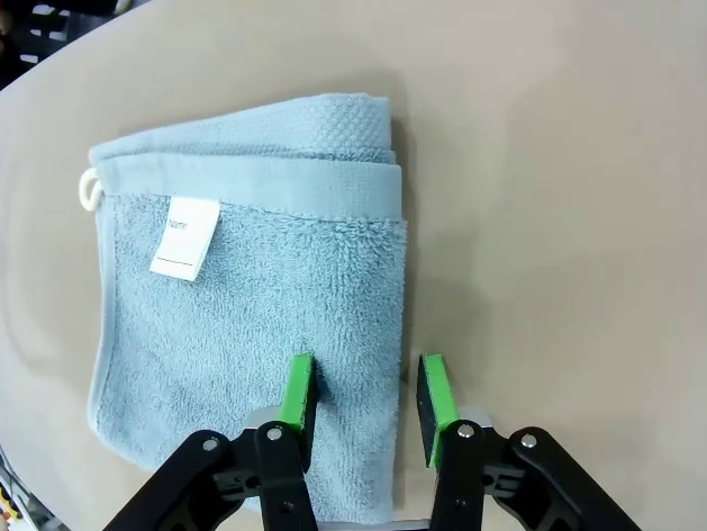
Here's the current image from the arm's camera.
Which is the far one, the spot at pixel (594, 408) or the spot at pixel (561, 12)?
The spot at pixel (594, 408)
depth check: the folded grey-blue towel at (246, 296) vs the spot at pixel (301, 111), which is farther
The folded grey-blue towel at (246, 296)
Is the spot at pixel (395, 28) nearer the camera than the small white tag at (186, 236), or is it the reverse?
The spot at pixel (395, 28)
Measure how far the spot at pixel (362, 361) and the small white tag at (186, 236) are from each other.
3.4 inches
